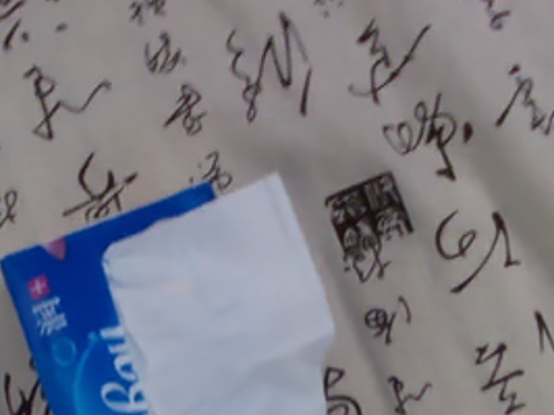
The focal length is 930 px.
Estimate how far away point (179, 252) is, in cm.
37.1
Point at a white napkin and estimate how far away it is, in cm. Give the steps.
Pixel: (216, 291)
Edge pixels: (142, 385), (332, 325)
Apparent size = √((332 − 142)² + (385 − 325)²) = 199 px
Actual size ≈ 7.7 cm
Distance = focal length × actual size / apparent size = 930 × 7.7 / 199 = 36.0 cm
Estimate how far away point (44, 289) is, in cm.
37.8
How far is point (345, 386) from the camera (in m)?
0.414
